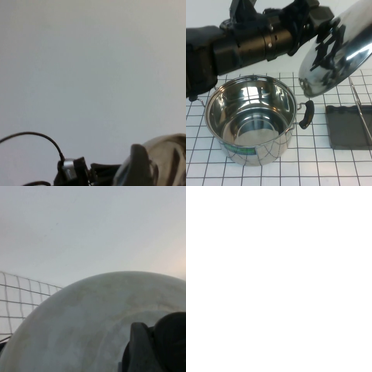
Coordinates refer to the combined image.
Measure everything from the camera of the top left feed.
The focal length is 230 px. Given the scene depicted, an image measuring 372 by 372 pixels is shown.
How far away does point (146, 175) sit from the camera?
8.5 centimetres

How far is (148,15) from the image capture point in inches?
23.37

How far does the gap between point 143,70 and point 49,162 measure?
33.8 centimetres

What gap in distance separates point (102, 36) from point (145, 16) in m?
0.119

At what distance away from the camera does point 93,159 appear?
605mm

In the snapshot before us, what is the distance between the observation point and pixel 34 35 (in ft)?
2.078

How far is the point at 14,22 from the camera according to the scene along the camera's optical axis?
64.2 cm

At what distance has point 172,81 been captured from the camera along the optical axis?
1.917ft

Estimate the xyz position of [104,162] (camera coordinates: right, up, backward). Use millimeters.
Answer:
(30, -178, -602)

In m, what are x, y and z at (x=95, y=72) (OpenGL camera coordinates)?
(0.006, 0.053, -0.611)

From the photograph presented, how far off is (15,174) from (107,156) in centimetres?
24.5

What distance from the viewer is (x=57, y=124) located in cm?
61.7

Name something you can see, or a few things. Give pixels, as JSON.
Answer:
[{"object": "lid", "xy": [173, 159]}]

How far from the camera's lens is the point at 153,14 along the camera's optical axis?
592 millimetres

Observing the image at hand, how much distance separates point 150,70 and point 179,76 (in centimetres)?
7.4
